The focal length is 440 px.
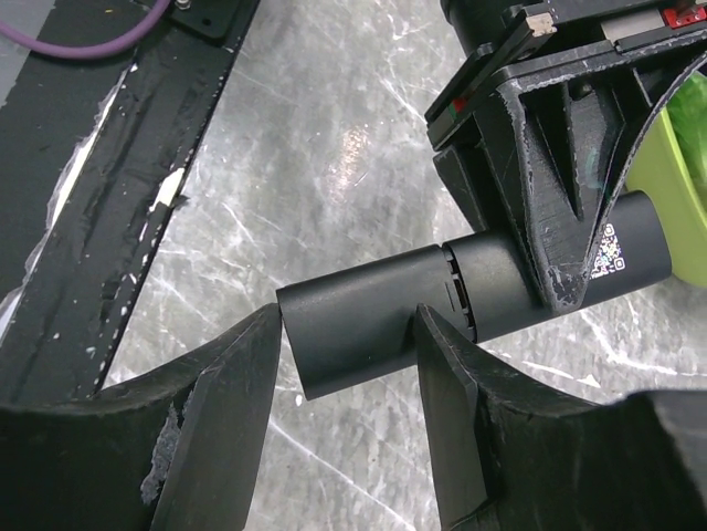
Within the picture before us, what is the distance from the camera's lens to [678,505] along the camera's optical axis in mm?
30

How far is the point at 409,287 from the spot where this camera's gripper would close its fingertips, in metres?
0.024

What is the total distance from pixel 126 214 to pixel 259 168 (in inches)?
3.98

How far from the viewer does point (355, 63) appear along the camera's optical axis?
0.380 metres

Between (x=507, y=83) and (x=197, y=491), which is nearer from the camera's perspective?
(x=197, y=491)

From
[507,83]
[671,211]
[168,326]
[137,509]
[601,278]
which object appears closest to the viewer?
[137,509]

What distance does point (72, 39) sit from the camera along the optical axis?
30.2 cm

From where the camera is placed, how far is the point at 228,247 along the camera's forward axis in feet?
1.078

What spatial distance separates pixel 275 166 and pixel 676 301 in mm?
464

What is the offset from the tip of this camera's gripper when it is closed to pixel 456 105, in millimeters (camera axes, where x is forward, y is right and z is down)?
(25, 44, -82)

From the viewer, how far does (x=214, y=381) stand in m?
0.085

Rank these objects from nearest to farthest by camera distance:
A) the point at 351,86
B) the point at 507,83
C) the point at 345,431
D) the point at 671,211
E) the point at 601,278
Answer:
the point at 507,83 < the point at 601,278 < the point at 345,431 < the point at 351,86 < the point at 671,211

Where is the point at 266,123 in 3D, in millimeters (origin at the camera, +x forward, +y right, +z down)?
(348, -76, -112)

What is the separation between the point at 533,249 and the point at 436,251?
34 millimetres

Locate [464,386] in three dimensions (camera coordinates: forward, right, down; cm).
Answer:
(8.0, 1.9, 2.3)

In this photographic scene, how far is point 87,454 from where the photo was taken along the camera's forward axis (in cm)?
5.0

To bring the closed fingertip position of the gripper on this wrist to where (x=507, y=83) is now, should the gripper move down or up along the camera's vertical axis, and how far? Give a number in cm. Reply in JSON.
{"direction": "up", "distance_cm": 7.7}

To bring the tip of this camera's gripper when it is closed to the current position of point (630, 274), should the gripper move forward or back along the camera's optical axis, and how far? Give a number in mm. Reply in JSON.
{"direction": "forward", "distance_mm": 19}

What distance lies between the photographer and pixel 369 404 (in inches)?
13.91

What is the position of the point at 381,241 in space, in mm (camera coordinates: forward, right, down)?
(372, 17, -18)

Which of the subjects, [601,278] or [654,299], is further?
[654,299]

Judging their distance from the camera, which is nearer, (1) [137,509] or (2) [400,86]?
(1) [137,509]

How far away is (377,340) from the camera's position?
0.479 ft

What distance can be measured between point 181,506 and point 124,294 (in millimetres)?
265

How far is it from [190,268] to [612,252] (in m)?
0.269

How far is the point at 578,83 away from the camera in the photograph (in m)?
0.153

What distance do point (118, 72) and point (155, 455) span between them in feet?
1.091
